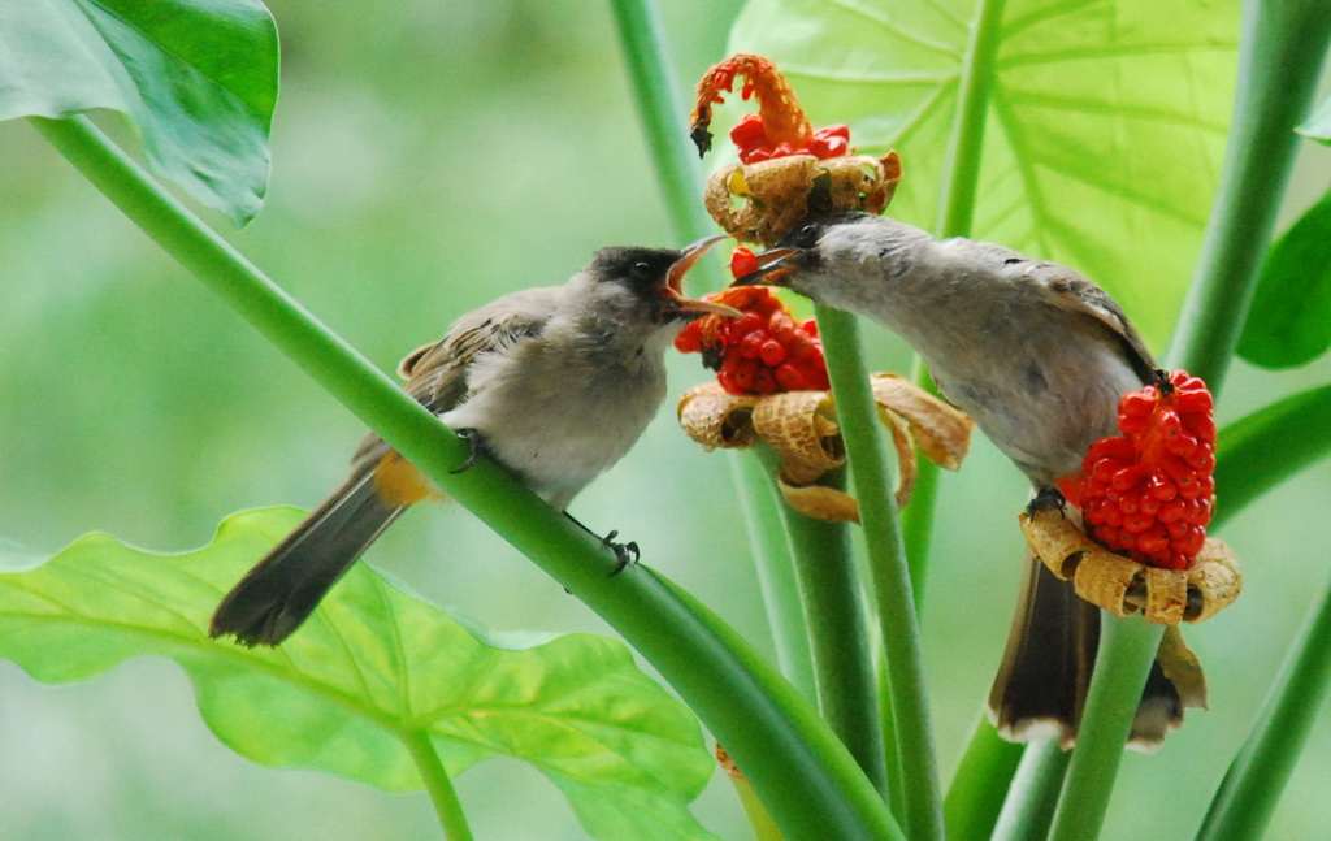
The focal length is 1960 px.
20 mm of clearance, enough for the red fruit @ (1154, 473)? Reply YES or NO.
NO
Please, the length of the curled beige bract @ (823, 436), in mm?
~89 mm
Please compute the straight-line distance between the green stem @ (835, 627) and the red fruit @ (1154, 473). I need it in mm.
~123 mm
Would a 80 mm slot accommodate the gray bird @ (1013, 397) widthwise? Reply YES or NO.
YES
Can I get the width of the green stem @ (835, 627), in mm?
~18 mm
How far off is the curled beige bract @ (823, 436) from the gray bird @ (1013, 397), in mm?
~58 mm
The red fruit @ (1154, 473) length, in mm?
~52 mm
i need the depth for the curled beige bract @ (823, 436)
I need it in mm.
~592 mm
